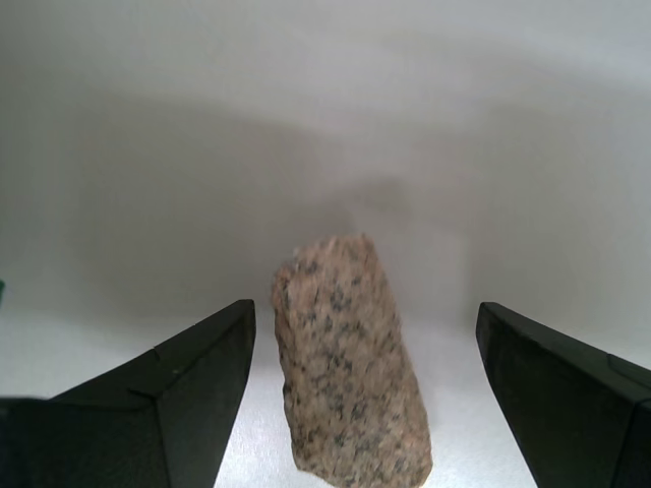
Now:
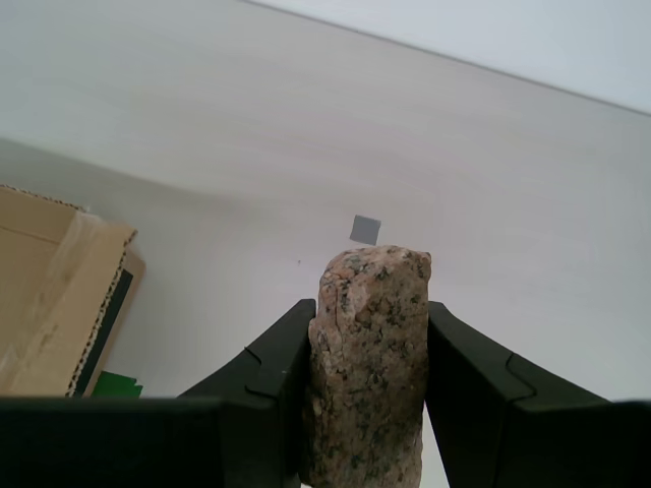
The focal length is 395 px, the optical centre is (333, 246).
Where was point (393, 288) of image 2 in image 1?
moved
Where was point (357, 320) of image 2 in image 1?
moved
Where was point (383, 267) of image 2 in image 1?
moved
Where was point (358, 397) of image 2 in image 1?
moved
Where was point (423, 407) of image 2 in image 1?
on the gripper
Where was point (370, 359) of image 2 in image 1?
moved
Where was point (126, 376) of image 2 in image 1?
out of view
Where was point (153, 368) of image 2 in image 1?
[31, 251]
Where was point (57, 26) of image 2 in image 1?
out of view
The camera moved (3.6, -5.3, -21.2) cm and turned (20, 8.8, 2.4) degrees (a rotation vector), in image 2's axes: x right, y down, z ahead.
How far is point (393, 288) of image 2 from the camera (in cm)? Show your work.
In image 1: it moved, so can't triangulate
Estimated depth ≈ 7.9 cm
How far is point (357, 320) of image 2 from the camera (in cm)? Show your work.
In image 1: it moved, so can't triangulate
Estimated depth ≈ 7.7 cm
